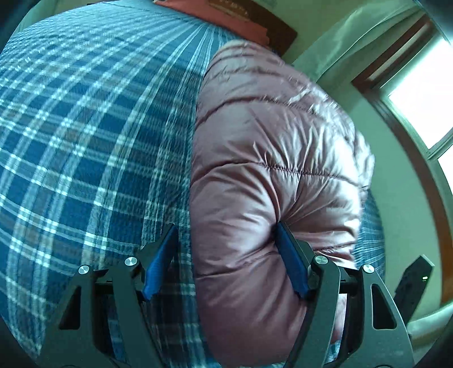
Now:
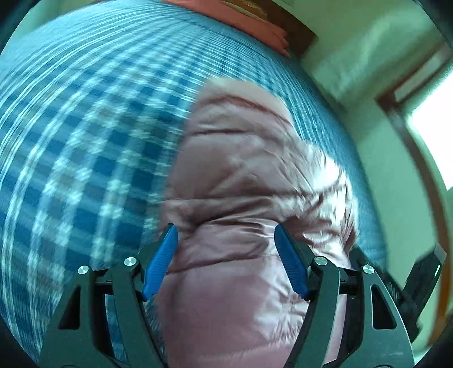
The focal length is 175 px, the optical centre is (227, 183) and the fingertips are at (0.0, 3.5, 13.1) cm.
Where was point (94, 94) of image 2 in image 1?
[100, 69]
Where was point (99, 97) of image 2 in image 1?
[104, 71]
